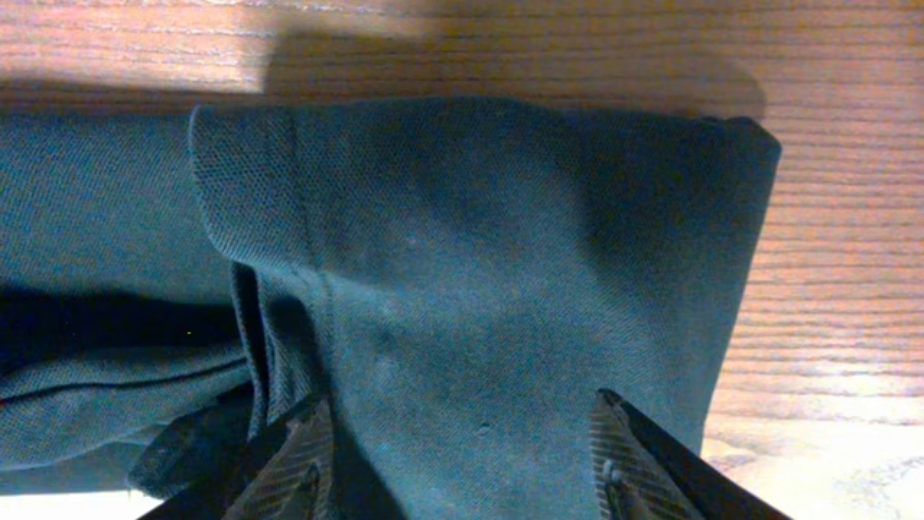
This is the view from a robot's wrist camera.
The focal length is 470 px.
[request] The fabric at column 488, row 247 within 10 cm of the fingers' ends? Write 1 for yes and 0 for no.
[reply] 1
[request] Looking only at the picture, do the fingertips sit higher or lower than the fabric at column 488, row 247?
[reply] lower
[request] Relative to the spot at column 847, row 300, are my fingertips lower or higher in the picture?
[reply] lower
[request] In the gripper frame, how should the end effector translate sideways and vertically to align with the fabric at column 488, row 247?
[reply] 0.8 cm right, 2.5 cm up
